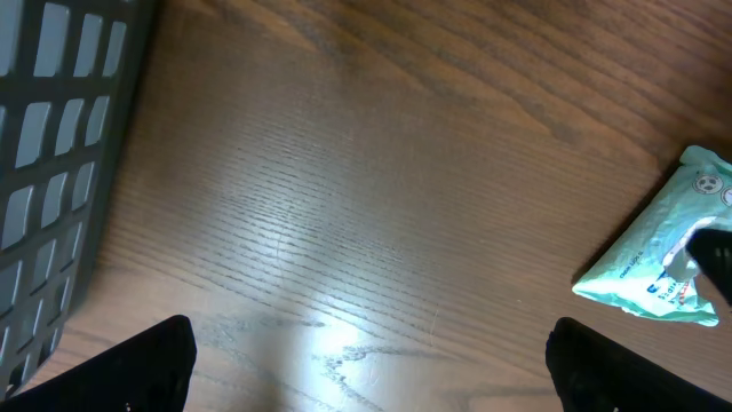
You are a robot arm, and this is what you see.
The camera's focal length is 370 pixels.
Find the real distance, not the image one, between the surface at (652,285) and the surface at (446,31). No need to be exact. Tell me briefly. Best guess: 8 inches.
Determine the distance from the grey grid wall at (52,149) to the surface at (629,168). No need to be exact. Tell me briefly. About 13 inches, straight-line.
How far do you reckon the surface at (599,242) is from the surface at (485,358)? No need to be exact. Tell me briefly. Roughly 5 inches.
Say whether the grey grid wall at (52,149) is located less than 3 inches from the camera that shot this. nope
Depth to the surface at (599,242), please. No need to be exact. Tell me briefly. Approximately 11 inches.
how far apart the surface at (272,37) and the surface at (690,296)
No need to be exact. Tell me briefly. It's about 12 inches.
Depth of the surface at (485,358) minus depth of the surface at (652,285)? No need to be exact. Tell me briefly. Roughly 2 inches farther from the camera.
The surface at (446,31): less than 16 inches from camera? yep
